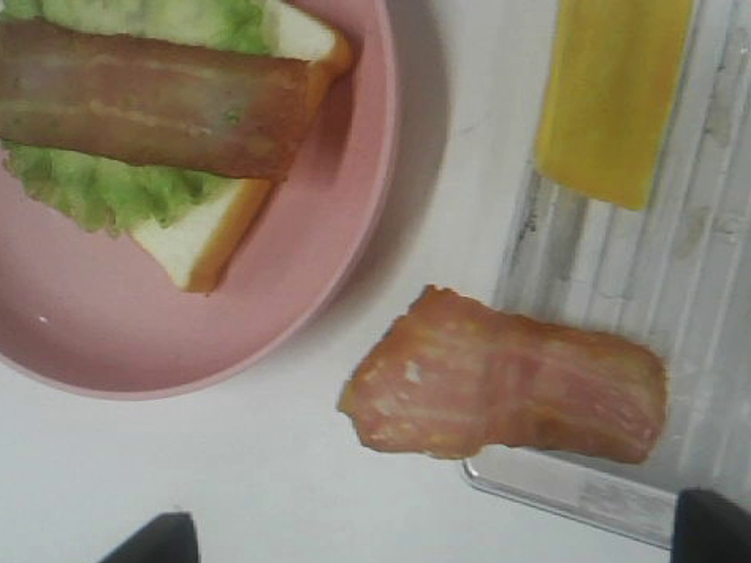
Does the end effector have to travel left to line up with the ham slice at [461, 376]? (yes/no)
no

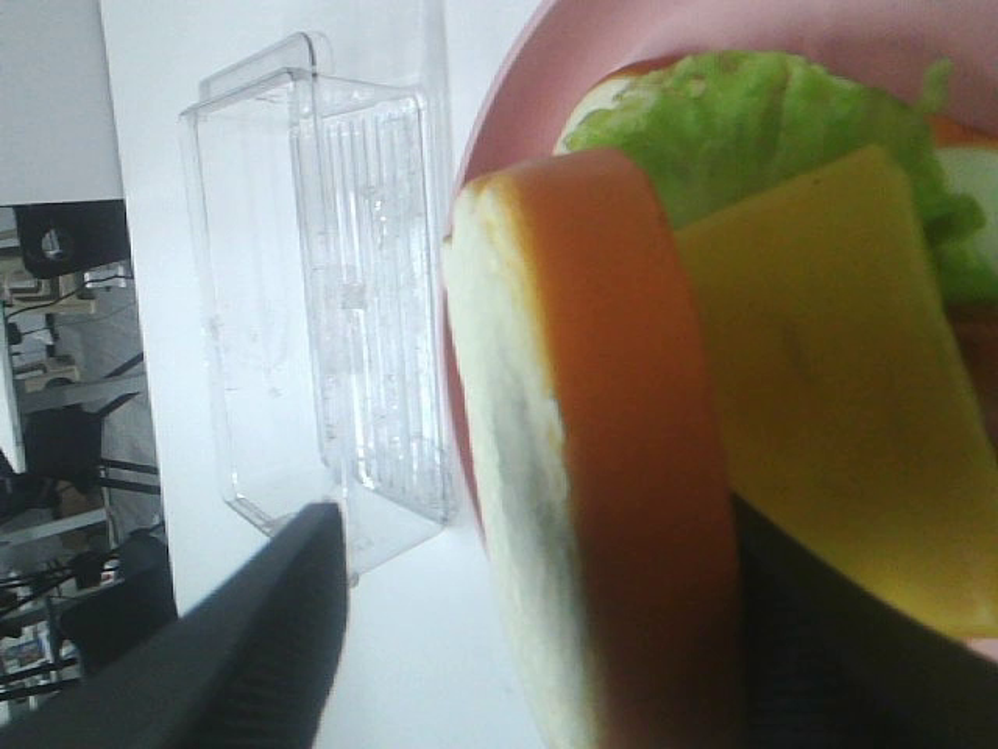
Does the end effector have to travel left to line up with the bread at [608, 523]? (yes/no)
no

